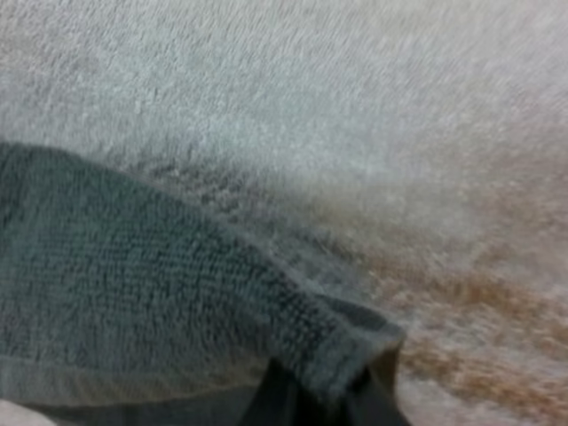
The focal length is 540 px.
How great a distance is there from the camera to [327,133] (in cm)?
31.0

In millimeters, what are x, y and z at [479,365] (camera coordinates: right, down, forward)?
(98, 74, 282)

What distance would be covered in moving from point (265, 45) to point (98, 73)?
10.9 cm

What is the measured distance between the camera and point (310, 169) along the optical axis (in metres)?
0.310

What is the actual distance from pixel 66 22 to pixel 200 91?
10.6cm

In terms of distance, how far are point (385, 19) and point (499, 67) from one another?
0.068m

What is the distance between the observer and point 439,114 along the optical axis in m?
0.298

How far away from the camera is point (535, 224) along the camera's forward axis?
282 millimetres

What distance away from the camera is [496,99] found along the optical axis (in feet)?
0.960

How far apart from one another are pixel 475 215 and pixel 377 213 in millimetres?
51

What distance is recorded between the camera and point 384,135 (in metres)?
0.303

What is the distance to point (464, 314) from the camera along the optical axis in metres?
0.285

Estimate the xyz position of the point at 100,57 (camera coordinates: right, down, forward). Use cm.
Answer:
(-12.0, -10.4, 34.4)

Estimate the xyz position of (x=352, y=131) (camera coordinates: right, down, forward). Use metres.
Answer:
(0.035, -0.051, 0.307)

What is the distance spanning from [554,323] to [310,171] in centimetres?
15.0

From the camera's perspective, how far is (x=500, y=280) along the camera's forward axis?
0.283m

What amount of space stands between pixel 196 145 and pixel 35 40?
0.442 feet

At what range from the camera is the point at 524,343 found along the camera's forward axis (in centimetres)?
27.8
